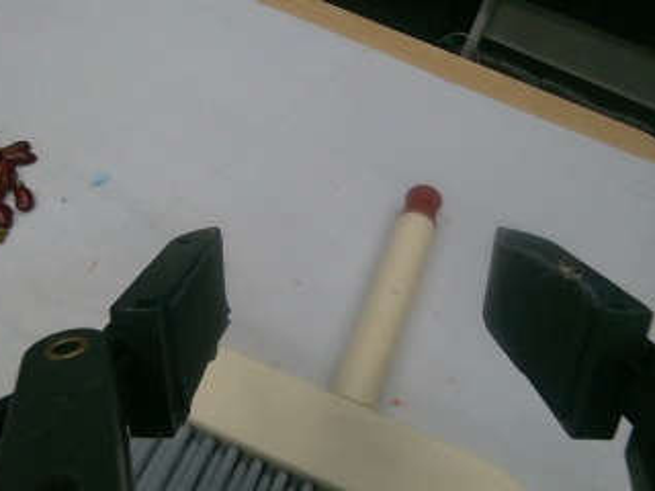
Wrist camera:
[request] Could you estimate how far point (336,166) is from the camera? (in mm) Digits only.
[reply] 295
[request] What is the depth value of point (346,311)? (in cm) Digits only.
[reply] 22.4
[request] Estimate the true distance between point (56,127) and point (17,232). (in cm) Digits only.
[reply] 8.7
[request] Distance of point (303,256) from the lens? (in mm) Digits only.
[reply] 242
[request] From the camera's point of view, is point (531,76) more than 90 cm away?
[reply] yes
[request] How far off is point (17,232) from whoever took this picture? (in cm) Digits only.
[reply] 22.1
